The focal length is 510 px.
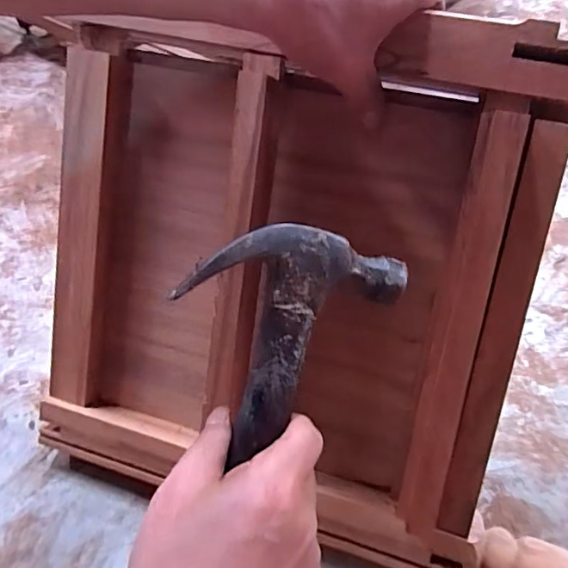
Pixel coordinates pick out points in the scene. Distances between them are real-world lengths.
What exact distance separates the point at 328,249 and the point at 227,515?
14.9 centimetres

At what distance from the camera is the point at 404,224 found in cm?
38.8

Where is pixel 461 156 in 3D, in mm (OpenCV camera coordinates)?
(132, -94, 362)

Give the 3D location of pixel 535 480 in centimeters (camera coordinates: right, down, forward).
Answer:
(24.5, 19.1, 47.7)

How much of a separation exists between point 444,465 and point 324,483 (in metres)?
0.112

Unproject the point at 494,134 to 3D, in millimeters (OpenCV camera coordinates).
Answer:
(138, -98, 318)

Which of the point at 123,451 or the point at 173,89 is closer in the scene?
the point at 173,89

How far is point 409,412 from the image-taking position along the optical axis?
41.8 centimetres

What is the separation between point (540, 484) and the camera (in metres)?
0.474

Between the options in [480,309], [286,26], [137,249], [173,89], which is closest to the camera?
[286,26]

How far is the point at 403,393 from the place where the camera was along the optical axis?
417mm

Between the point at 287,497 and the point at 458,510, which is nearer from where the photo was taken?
the point at 287,497

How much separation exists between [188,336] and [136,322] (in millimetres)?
52

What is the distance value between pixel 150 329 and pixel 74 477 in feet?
0.545

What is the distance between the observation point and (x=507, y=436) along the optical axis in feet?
1.666

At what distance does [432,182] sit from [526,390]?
29.8 cm

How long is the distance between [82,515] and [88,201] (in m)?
0.284

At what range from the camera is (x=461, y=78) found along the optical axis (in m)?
0.331

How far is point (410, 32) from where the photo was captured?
1.102 ft

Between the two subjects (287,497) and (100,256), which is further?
(100,256)

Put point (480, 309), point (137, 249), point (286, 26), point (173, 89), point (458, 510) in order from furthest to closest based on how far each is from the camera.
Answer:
point (137, 249) → point (173, 89) → point (458, 510) → point (480, 309) → point (286, 26)

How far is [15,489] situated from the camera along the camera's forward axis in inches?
20.70

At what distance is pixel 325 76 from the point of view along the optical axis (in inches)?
13.72
